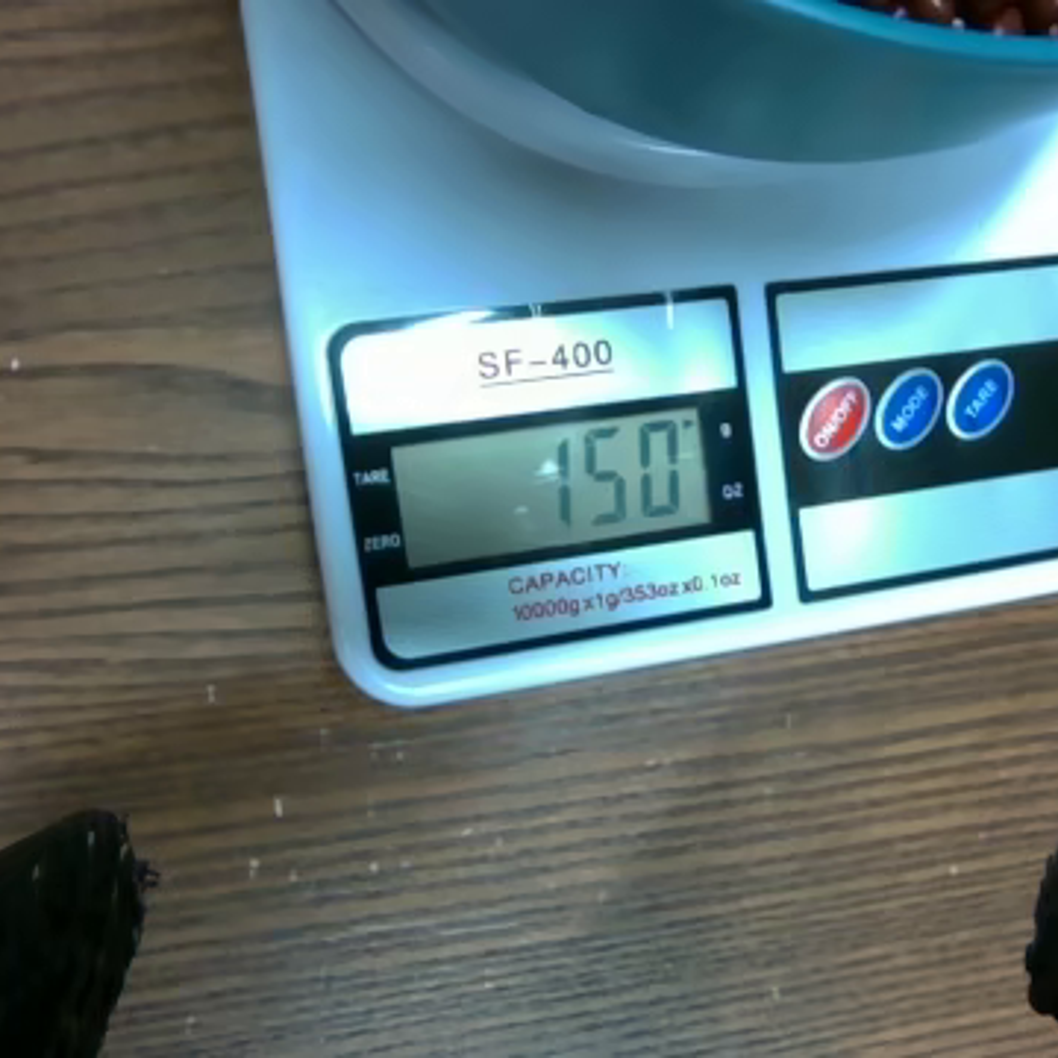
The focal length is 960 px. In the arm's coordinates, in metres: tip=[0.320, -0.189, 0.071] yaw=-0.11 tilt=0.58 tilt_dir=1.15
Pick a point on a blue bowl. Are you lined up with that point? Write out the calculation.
Blue bowl: pixel (750, 77)
Spot straight below the gripper: (512, 755)
Error right in the picture ≈ 0.012 m
Error up in the picture ≈ 0.079 m
Picture right, in the arm's axes = (cos(yaw), sin(yaw)) = (cos(-0.11), sin(-0.11)) = (0.994, -0.110)
Picture up, in the arm's axes = (-sin(yaw), cos(yaw)) = (0.110, 0.994)
Move = error right × picture right + error up × picture up = 0.012 × (0.994, -0.110) + 0.079 × (0.110, 0.994) = (0.021, 0.077) m
Goal = tip + move = (0.320, -0.189) + (0.021, 0.077) = (0.341, -0.112) m
Distance to move = √(0.021² + 0.077²) = 0.080 m
Lined up (within 0.02 m)? 0.080 ≥ 0.02, so no
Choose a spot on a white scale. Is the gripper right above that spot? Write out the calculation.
White scale: pixel (715, 421)
Spot straight below the gripper: (512, 755)
Error right in the picture ≈ 0.032 m
Error up in the picture ≈ 0.059 m
Picture right, in the arm's axes = (cos(yaw), sin(yaw)) = (cos(-0.11), sin(-0.11)) = (0.994, -0.110)
Picture up, in the arm's axes = (-sin(yaw), cos(yaw)) = (0.110, 0.994)
Move = error right × picture right + error up × picture up = 0.032 × (0.994, -0.110) + 0.059 × (0.110, 0.994) = (0.038, 0.055) m
Goal = tip + move = (0.320, -0.189) + (0.038, 0.055) = (0.358, -0.134) m
Distance to move = √(0.038² + 0.055²) = 0.067 m
Lined up (within 0.02 m)? 0.067 ≥ 0.02, so no
